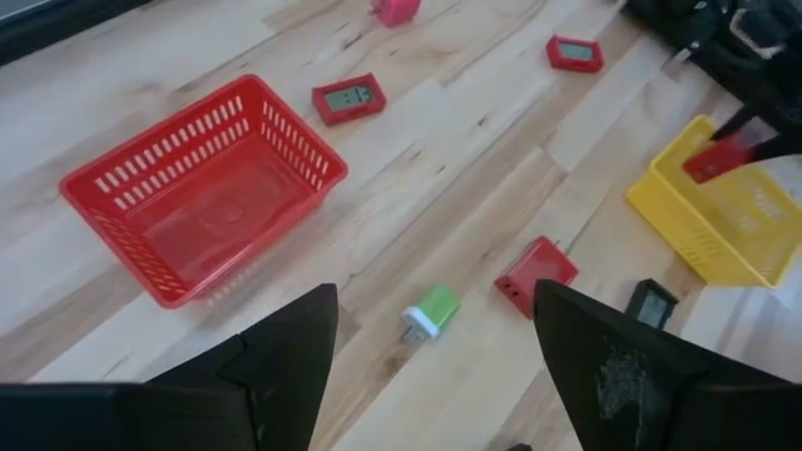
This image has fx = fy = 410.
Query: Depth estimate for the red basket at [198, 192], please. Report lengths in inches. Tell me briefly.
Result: The camera is separated from the red basket at [198, 192] by 12.9 inches.
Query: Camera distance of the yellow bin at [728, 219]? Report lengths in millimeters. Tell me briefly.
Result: In camera coordinates, the yellow bin at [728, 219] has a depth of 446 millimeters.
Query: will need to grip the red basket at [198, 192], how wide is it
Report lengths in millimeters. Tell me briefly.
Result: The real width of the red basket at [198, 192] is roughly 153 millimeters.
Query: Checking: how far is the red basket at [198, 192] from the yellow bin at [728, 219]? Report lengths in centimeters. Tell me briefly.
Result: The red basket at [198, 192] and the yellow bin at [728, 219] are 54.1 centimeters apart.
